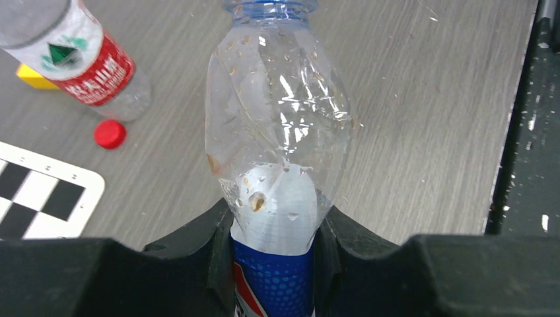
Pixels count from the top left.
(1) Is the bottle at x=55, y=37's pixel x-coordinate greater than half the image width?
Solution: No.
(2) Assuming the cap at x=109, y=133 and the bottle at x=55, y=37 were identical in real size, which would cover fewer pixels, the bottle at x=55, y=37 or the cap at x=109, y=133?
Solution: The cap.
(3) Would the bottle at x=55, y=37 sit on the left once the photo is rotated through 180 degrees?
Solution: No.
